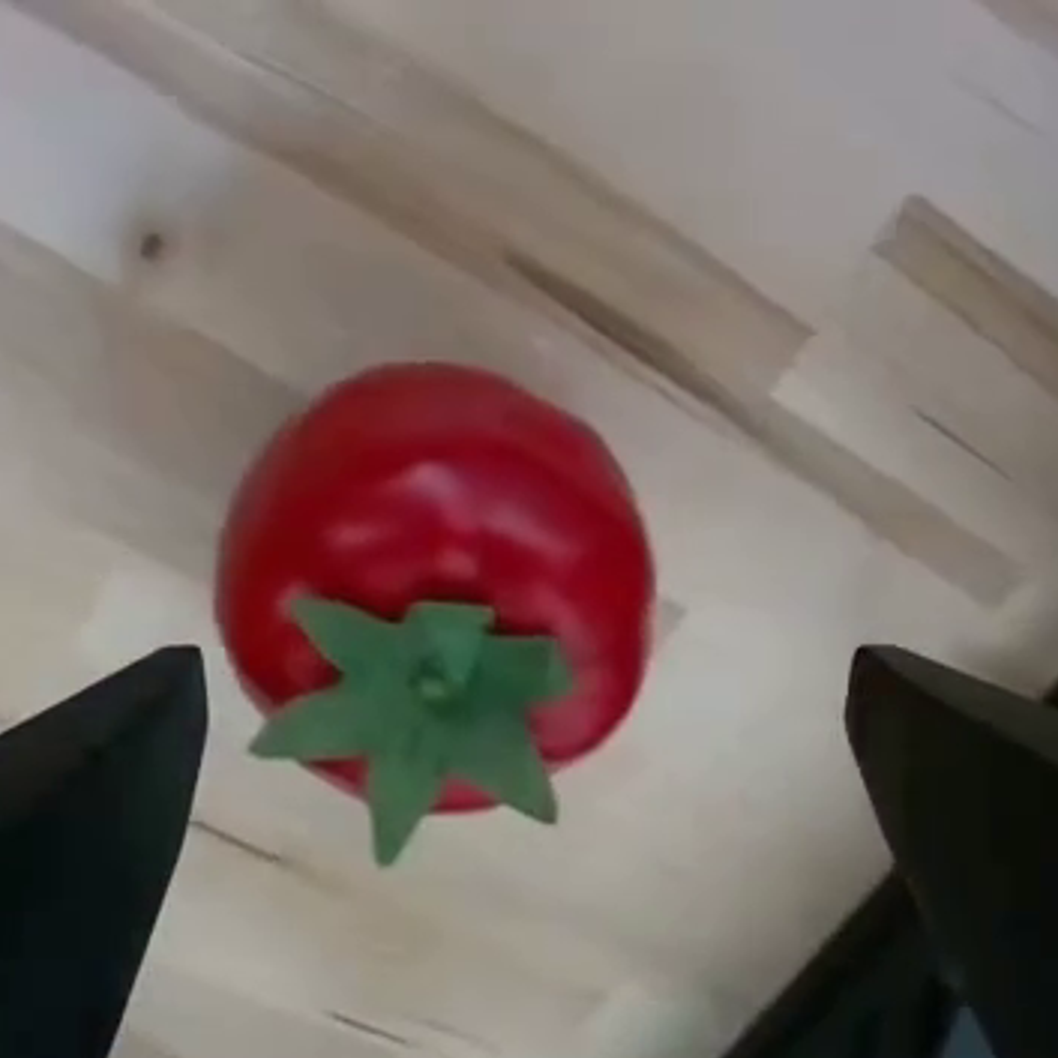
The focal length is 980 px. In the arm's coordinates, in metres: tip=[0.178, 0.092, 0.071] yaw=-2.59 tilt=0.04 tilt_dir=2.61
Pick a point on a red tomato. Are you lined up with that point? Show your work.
Red tomato: pixel (436, 493)
Spot straight below the gripper: (538, 607)
Gap right in the image ≈ -0.014 m
Gap up in the image ≈ 0.013 m
Image right, in the arm's axes = (cos(yaw), sin(yaw)) = (cos(-2.59), sin(-2.59)) = (-0.852, -0.524)
Image up, in the arm's axes = (-sin(yaw), cos(yaw)) = (0.524, -0.852)
Move = gap right · image right + gap up · image up = -0.014 · (-0.852, -0.524) + 0.013 · (0.524, -0.852) = (0.019, -0.004) m
Goal = tip + move = (0.178, 0.092) + (0.019, -0.004) = (0.197, 0.088) m
Distance to move = √(0.019² + (-0.004)²) = 0.019 m
Lined up (within 0.02 m)? 0.019 < 0.02, so yes
